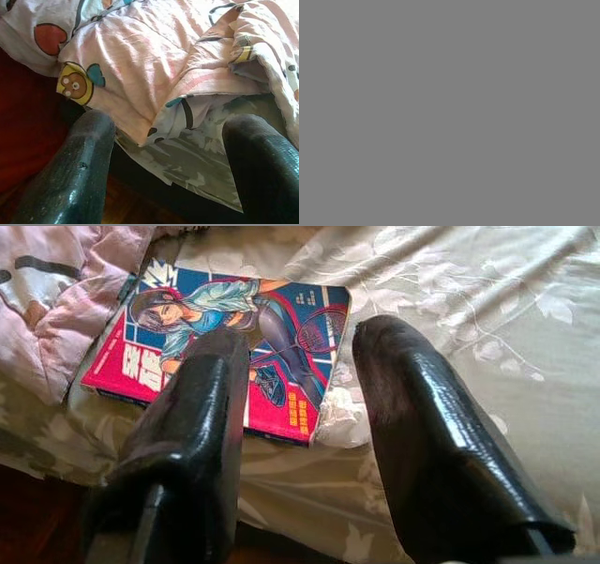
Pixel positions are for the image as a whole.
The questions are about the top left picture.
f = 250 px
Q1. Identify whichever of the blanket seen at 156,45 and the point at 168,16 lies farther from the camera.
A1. The point at 168,16

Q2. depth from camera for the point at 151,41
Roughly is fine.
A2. 45 cm

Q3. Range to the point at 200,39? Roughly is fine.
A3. 45 cm

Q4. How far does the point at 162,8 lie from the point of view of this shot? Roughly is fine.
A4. 54 cm

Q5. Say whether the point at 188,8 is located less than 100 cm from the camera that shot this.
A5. Yes

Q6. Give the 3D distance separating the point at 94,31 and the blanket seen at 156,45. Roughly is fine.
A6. 12 cm

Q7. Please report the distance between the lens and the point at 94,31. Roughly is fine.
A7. 46 cm

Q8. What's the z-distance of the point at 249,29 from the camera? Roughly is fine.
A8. 40 cm

